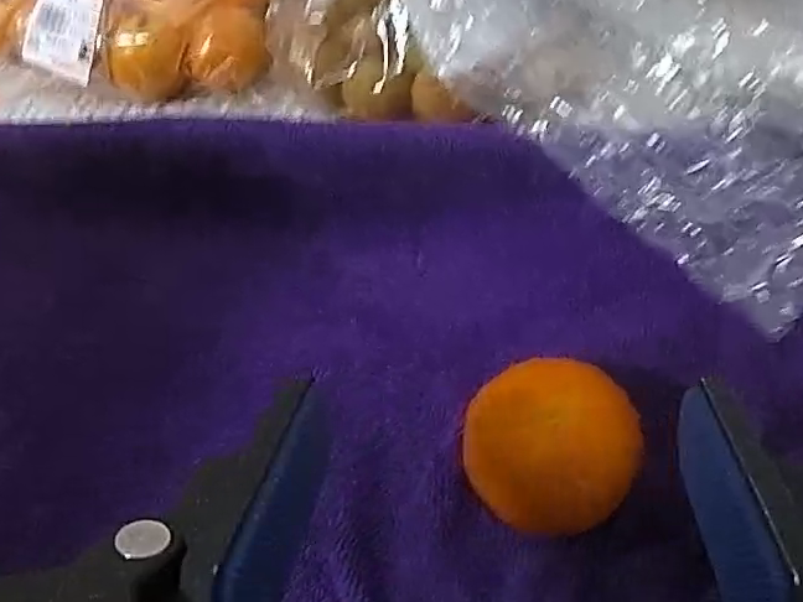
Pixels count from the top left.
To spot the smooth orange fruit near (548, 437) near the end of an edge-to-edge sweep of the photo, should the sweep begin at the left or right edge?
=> left
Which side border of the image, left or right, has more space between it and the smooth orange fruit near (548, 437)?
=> left
